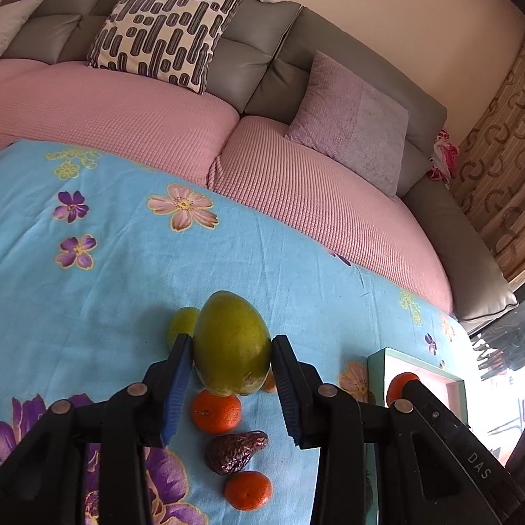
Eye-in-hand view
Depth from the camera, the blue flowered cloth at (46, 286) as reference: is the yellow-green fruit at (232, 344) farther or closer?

Closer.

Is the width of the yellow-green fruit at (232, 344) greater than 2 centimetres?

Yes.

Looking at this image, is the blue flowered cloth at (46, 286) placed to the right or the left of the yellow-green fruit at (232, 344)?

Left.

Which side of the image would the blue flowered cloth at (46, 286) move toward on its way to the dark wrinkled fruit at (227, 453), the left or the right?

Right.

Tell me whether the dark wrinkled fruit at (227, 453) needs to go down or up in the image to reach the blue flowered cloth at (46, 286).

Up.

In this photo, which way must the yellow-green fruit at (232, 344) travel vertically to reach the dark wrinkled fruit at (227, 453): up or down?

Down.

